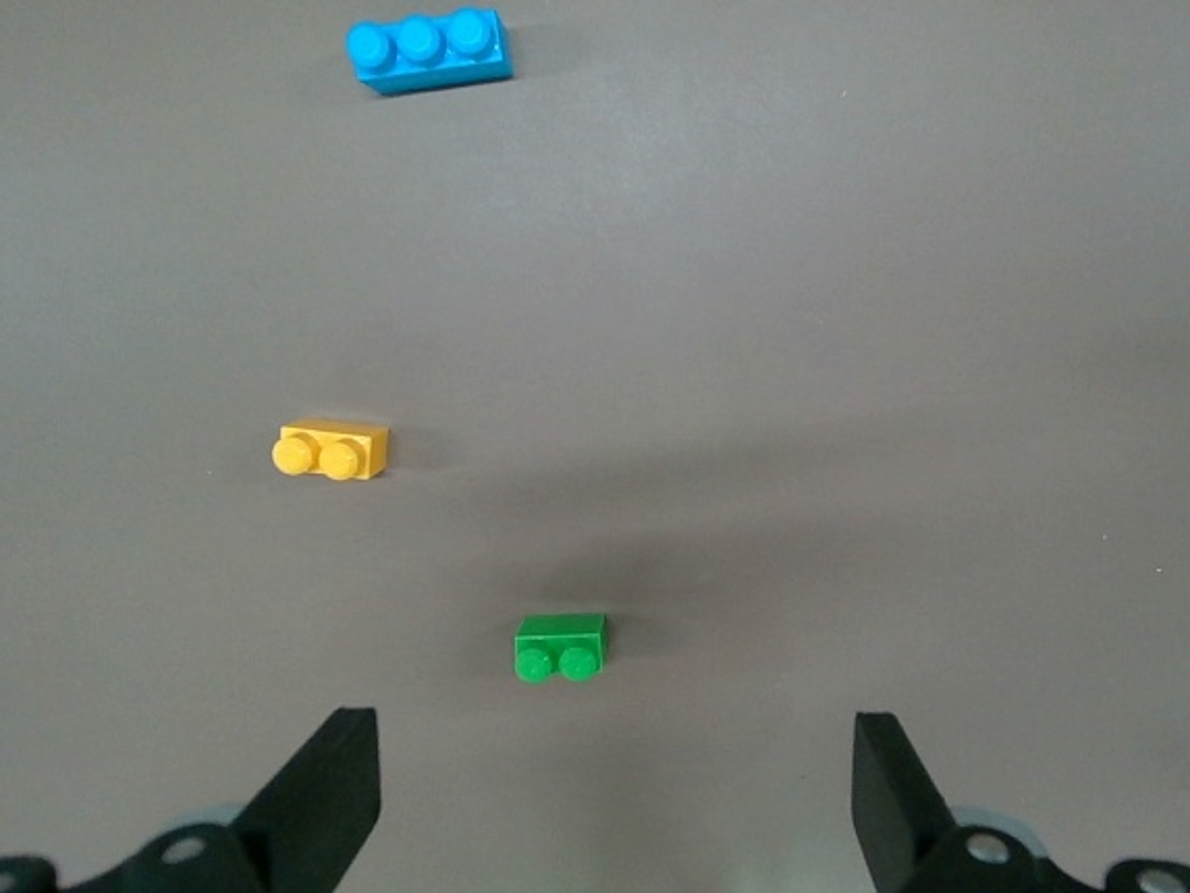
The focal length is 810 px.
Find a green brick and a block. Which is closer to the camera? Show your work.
Green brick: pixel (570, 644), depth ≈ 58.4 cm
Block: pixel (412, 52), depth ≈ 50.2 cm
Depths: 50.2 < 58.4
Closer to the camera: block
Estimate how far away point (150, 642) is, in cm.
62.0
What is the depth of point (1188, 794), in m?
0.652
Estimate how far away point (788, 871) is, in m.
0.662
